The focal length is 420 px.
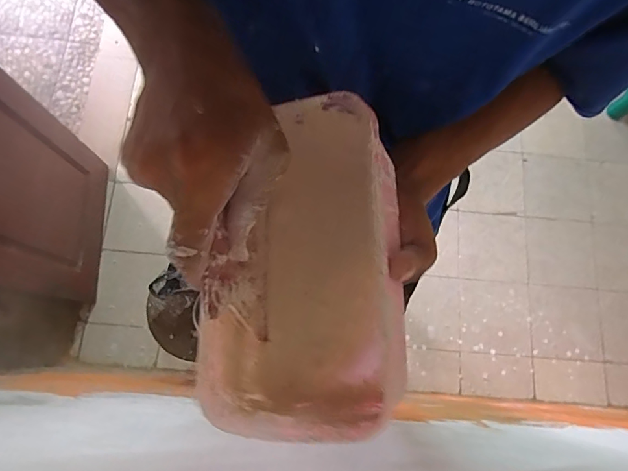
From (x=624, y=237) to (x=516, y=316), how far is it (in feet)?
1.942

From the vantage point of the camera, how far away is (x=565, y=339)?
1.695 metres

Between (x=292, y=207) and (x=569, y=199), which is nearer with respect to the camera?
(x=292, y=207)

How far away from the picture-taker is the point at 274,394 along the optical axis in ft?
0.891

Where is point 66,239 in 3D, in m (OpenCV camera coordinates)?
(-0.910, 0.013, 1.560)

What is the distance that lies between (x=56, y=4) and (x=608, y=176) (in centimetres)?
277.9

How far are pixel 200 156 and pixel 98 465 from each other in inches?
16.88

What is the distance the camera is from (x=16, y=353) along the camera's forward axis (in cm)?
134.6

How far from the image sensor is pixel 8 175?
133.7cm

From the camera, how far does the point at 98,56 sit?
1.976 metres

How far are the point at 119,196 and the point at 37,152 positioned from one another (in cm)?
38.5

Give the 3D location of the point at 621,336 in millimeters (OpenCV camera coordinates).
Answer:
(1240, 407, 1713)

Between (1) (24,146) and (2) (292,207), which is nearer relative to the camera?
(2) (292,207)

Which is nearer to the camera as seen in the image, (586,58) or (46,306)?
(586,58)

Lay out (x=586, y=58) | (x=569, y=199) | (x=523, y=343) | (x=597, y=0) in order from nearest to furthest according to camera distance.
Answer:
(x=597, y=0), (x=586, y=58), (x=523, y=343), (x=569, y=199)

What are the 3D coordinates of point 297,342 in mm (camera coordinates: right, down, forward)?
(-11, 71, 281)

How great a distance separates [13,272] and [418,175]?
1.436 m

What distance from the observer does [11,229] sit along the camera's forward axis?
1.339 meters

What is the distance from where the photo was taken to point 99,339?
1672mm

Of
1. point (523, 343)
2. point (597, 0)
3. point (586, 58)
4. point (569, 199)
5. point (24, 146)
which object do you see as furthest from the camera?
point (569, 199)

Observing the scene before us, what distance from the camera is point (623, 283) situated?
5.790 feet

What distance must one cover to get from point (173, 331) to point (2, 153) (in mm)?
768

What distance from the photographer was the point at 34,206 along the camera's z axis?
1.429 meters
